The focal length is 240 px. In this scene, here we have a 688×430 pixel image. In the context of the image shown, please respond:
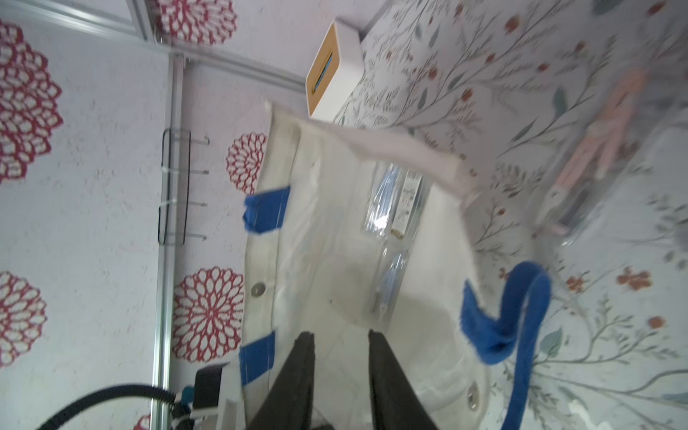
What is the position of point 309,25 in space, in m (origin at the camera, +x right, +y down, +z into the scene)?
(-0.072, -0.398, 0.552)

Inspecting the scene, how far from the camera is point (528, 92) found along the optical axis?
25.4 cm

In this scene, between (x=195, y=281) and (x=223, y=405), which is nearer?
(x=223, y=405)

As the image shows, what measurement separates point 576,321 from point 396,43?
0.45 m

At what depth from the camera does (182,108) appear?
59.3 centimetres

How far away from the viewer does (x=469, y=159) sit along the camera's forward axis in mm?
310

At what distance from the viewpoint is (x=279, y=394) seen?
0.214 ft

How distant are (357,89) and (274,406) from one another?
58.0cm

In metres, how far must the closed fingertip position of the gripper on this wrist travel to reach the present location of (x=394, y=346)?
0.17

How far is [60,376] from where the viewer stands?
46.8cm

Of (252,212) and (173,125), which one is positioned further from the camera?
(173,125)

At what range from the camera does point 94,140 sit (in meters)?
0.51

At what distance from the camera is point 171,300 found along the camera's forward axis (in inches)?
21.27

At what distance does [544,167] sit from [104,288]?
30.23 inches

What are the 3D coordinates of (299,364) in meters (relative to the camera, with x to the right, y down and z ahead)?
(-0.013, 0.045, 0.075)

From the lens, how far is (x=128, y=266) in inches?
20.46

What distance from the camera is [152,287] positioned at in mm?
537

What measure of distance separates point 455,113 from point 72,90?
73.8 centimetres

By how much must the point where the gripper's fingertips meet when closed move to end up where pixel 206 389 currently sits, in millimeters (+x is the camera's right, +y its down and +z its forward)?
(-130, 109, 137)

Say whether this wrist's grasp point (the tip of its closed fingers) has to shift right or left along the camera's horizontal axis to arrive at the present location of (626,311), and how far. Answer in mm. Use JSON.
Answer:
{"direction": "right", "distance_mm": 226}

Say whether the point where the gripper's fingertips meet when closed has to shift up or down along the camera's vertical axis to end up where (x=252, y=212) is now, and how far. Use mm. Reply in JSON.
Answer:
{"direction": "up", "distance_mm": 50}

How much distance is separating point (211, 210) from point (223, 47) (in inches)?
15.15

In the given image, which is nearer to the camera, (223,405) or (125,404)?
(223,405)

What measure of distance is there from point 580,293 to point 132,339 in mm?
750

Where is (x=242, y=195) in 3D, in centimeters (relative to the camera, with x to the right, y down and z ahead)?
(-26.5, -4.3, 64.6)
